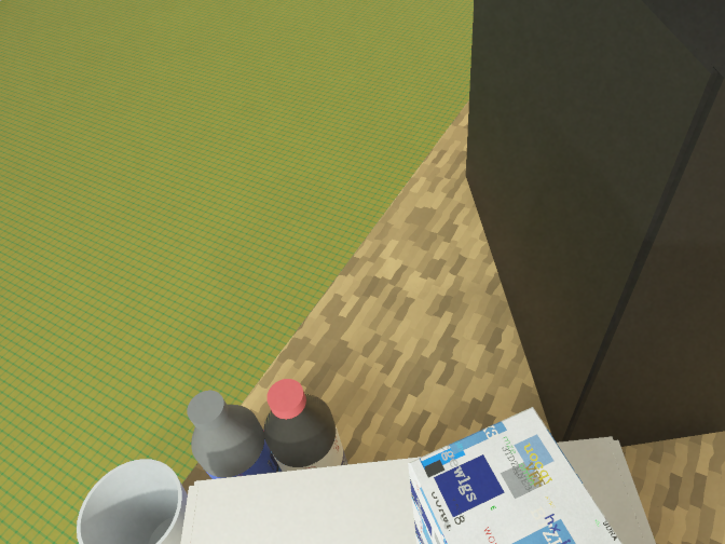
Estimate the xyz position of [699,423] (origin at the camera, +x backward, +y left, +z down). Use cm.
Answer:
(-56.3, -34.8, 15.6)

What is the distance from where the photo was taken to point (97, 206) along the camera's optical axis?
86.16 inches

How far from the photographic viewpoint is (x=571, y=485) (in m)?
0.219

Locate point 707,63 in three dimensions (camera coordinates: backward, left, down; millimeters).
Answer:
(-261, -165, -100)

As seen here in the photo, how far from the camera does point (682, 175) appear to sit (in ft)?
0.970

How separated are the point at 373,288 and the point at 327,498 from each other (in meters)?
0.370

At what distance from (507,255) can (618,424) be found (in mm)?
238

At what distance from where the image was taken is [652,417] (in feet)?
1.763

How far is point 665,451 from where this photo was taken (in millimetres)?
580

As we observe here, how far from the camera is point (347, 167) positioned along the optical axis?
2191 mm

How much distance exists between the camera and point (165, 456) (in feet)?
4.928

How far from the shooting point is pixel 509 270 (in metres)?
0.691

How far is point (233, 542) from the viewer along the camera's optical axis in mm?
415

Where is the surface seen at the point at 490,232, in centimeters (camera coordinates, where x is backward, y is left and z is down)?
(-77.0, -17.8, -5.5)

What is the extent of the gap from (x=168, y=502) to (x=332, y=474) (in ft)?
0.751
